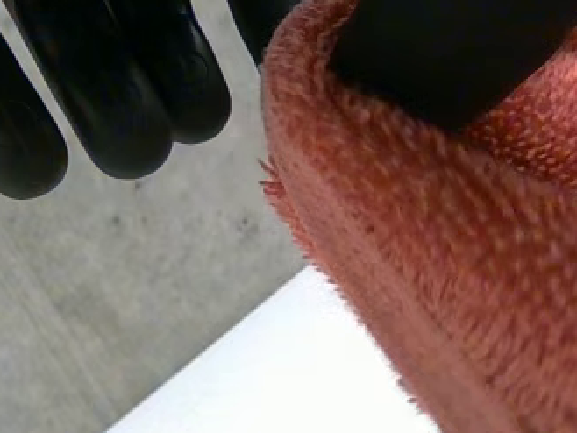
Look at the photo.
Does pixel (107, 332) fall at a range of less than 40 in from the camera?
Answer: yep
farther from camera: pixel (377, 418) or pixel (158, 305)? Answer in a sentence.
Answer: My answer is pixel (158, 305).
Range to pixel (183, 291)? Answer in a sentence.
Answer: It's roughly 25.9 in from the lens.
I want to know how far pixel (97, 362) is from the camera. Tell me briefly.
Answer: 23.9 in, roughly.
Next, the distance between pixel (107, 332) and pixel (118, 184). Answer in a sentence.
Answer: It's about 5.3 in.
From pixel (183, 291), how far is pixel (97, 362)? Tell me briefly.
Answer: Best guess: 4.1 in.
What's the range from the camera to pixel (255, 81)? Tell me briefly.
Answer: 28.0 in from the camera.
